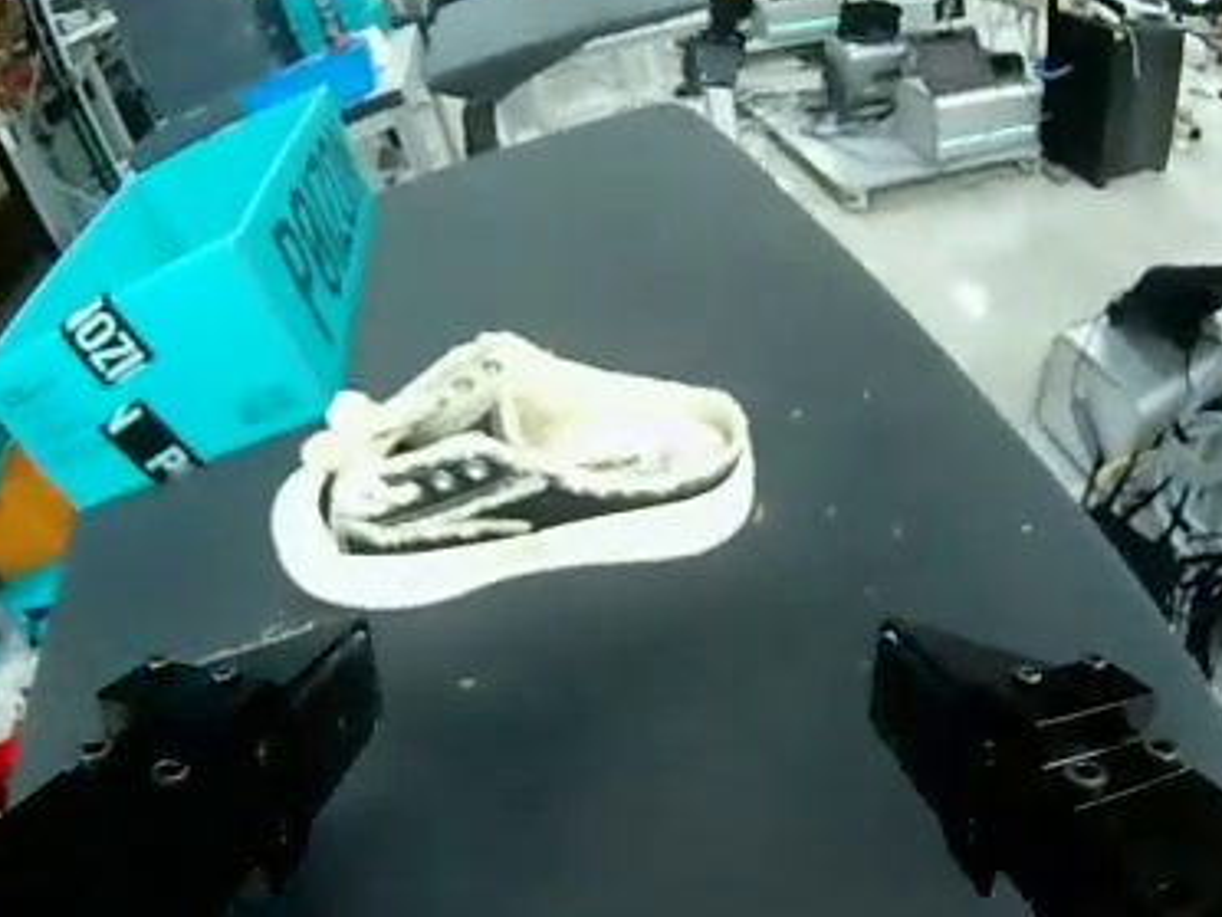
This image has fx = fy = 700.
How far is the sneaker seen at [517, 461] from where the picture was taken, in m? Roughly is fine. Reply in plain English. From where the picture was taken, the sneaker seen at [517, 461] is about 0.28 metres away.
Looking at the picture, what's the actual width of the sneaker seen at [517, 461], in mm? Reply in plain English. The width of the sneaker seen at [517, 461] is 122 millimetres.
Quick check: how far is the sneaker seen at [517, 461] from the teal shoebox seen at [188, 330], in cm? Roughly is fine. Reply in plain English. The straight-line distance between the sneaker seen at [517, 461] and the teal shoebox seen at [188, 330] is 28 centimetres.
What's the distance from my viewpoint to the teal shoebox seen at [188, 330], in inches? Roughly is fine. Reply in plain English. Relative to the camera, the teal shoebox seen at [188, 330] sits at a depth of 16 inches.
